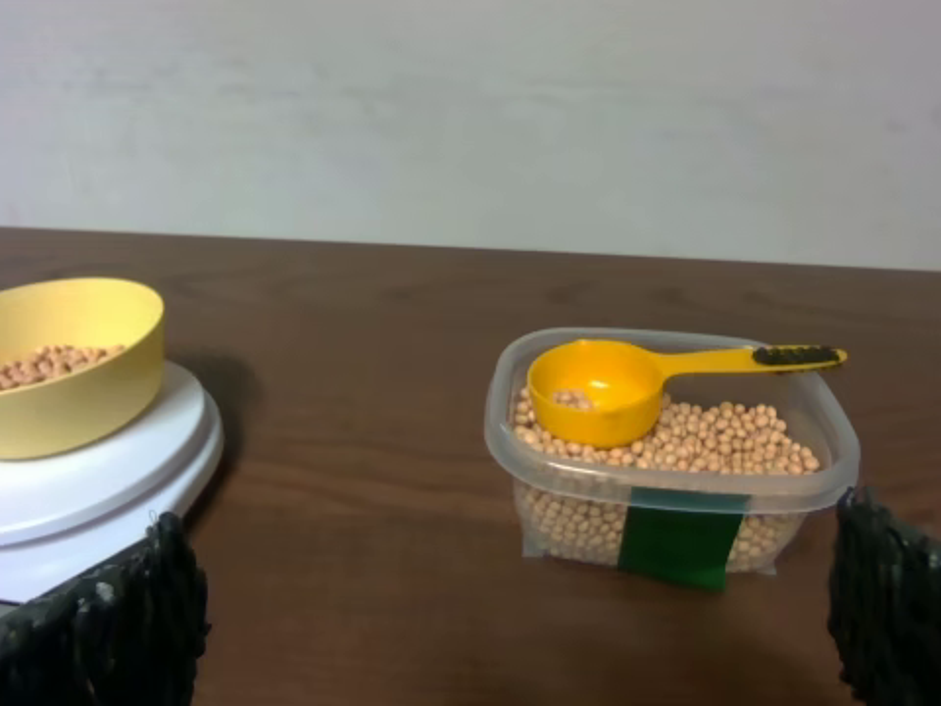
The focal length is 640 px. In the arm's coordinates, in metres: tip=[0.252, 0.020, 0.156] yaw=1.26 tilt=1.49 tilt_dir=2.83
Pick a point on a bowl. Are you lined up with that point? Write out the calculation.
Bowl: at (38, 420)
Spot straight below the gripper: below the image
Error right in the image ≈ -0.203 m
Error up in the image ≈ 0.160 m
Image right, in the arm's axes = (cos(yaw), sin(yaw)) = (cos(1.26), sin(1.26)) = (0.306, 0.952)
Image up, in the arm's axes = (-sin(yaw), cos(yaw)) = (-0.952, 0.306)
Move = error right * image right + error up * image up = -0.203 * (0.306, 0.952) + 0.160 * (-0.952, 0.306) = (-0.214, -0.144) m
Goal = tip + move = (0.252, 0.020) + (-0.214, -0.144) = (0.038, -0.124) m
Length of the move = sqrt((-0.214)^2 + (-0.144)^2) = 0.258 m
Lined up (within 0.02 m)? 0.258 >= 0.02, so no
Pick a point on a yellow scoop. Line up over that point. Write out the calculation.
Yellow scoop: at (612, 371)
Spot straight below the gripper: below the image
Error right in the image ≈ 0.058 m
Error up in the image ≈ 0.212 m
Image right, in the arm's axes = (cos(yaw), sin(yaw)) = (cos(1.26), sin(1.26)) = (0.306, 0.952)
Image up, in the arm's axes = (-sin(yaw), cos(yaw)) = (-0.952, 0.306)
Move = error right * image right + error up * image up = 0.058 * (0.306, 0.952) + 0.212 * (-0.952, 0.306) = (-0.184, 0.120) m
Goal = tip + move = (0.252, 0.020) + (-0.184, 0.120) = (0.068, 0.140) m
Length of the move = sqrt((-0.184)^2 + 0.120^2) = 0.220 m
Lined up already (within 0.02 m)? 0.220 >= 0.02, so no
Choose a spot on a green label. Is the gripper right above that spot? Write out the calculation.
Green label: at (677, 542)
Spot straight below the gripper: below the image
Error right in the image ≈ 0.078 m
Error up in the image ≈ 0.131 m
Image right, in the arm's axes = (cos(yaw), sin(yaw)) = (cos(1.26), sin(1.26)) = (0.306, 0.952)
Image up, in the arm's axes = (-sin(yaw), cos(yaw)) = (-0.952, 0.306)
Move = error right * image right + error up * image up = 0.078 * (0.306, 0.952) + 0.131 * (-0.952, 0.306) = (-0.101, 0.114) m
Goal = tip + move = (0.252, 0.020) + (-0.101, 0.114) = (0.151, 0.134) m
Length of the move = sqrt((-0.101)^2 + 0.114^2) = 0.152 m
Lined up (within 0.02 m)? 0.152 >= 0.02, so no
